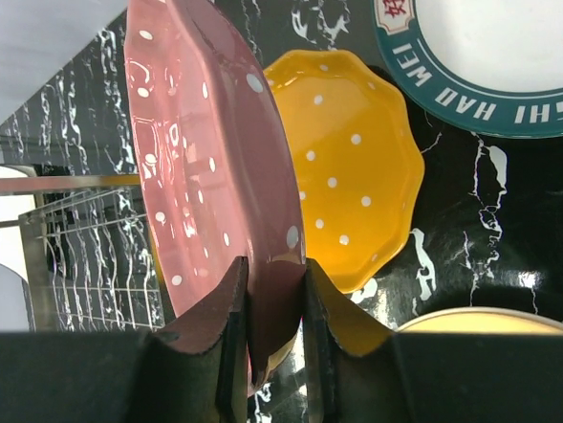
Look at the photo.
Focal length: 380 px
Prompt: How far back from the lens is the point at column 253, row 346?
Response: approximately 11.6cm

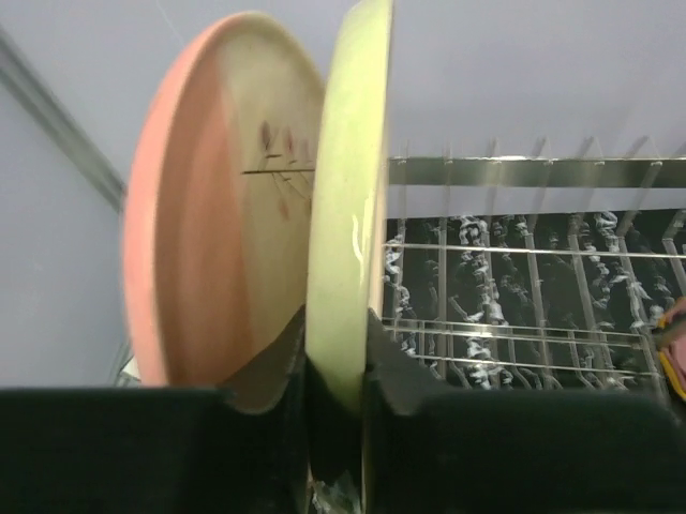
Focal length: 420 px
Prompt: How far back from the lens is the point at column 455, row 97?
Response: approximately 52.2cm

